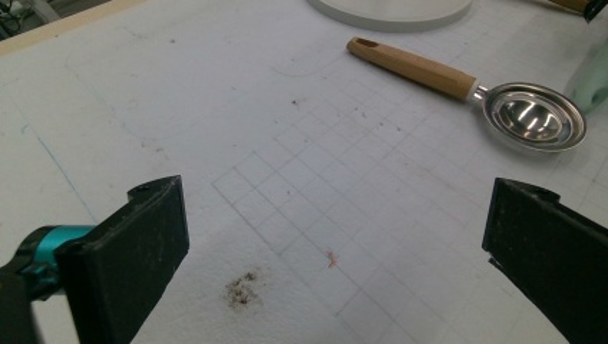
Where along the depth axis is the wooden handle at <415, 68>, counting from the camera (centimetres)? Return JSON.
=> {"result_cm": 26.8}
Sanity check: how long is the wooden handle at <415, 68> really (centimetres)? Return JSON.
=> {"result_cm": 11.5}
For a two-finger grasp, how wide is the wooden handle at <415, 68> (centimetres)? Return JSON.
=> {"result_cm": 2.0}
